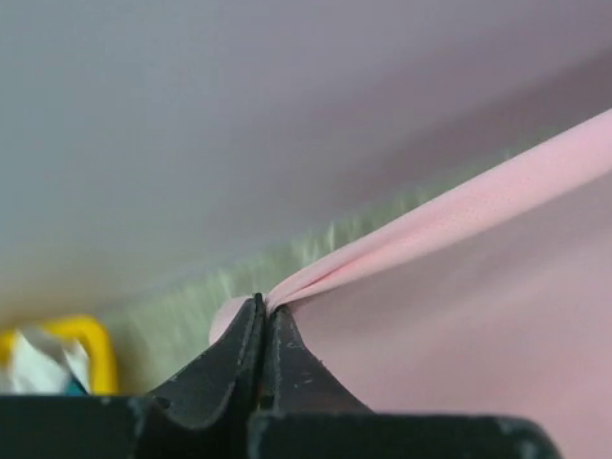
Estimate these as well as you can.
How much more distant from the viewpoint is point (223, 273) than point (525, 73)? [centimetres] No need to be exact. Answer in JSON.
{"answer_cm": 6}
What's the camera's distance to point (125, 266)? [centimetres] No need to be exact. Answer in JSON.
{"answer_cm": 38}
What is the distance between point (143, 39) and point (410, 80), measured point to point? [centimetres] No need to be exact. Answer in JSON.
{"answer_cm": 17}
Can you tell if point (486, 34) is more than 20 cm away from the camera? Answer in JSON.
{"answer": true}
Measured from the camera, is point (133, 107) farther than point (410, 80)? Answer in JSON.
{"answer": false}
Point (486, 34) from point (525, 73), distance? [centimetres] No need to be exact. Answer in JSON.
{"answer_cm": 8}
